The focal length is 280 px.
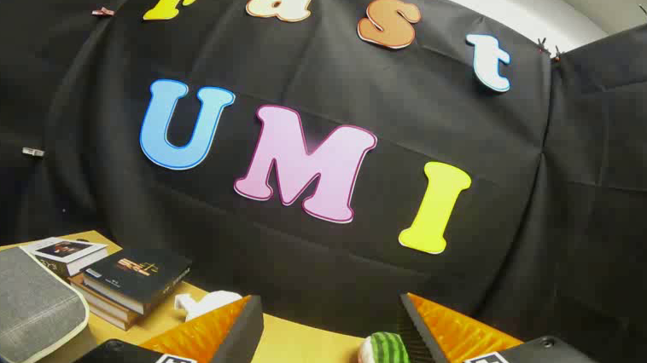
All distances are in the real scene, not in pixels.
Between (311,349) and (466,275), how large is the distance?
586mm

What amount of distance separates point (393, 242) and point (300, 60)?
2.268 feet

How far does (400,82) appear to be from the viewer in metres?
0.78

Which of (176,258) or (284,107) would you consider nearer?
(176,258)

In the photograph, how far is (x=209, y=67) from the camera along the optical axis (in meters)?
0.78

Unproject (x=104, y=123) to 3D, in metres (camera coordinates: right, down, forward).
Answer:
(-0.800, -0.241, 0.768)

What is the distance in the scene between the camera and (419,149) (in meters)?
0.79

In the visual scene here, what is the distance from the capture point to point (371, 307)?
2.634 feet

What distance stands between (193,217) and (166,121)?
0.36 meters

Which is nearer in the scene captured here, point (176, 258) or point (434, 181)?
point (176, 258)

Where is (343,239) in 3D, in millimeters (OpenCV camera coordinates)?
(58, 193, 800)

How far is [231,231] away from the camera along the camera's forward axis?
795mm

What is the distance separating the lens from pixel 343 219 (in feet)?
2.62

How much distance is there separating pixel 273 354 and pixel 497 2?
1.60 metres

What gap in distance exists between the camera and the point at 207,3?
0.77 m

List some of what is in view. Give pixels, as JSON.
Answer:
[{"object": "storage box", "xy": [16, 302]}]

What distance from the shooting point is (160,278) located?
1.660ft
